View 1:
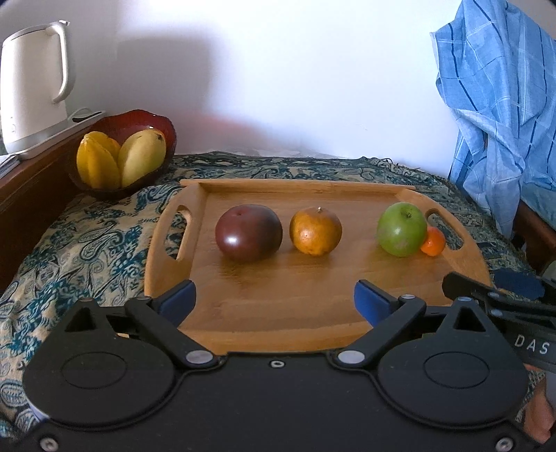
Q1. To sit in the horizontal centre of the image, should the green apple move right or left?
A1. left

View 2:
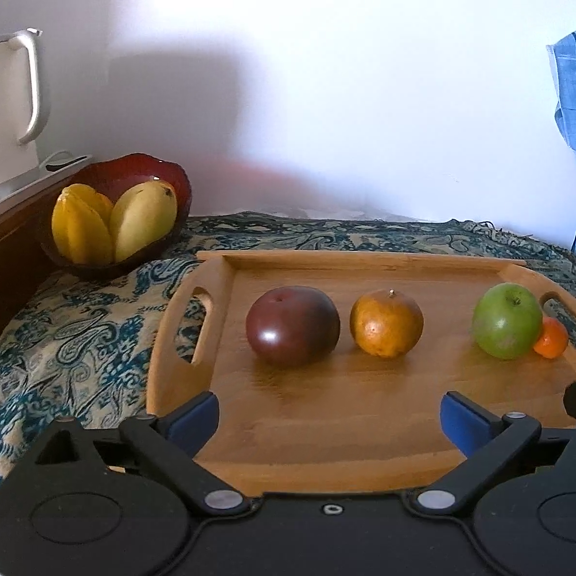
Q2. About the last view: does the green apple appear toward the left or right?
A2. right

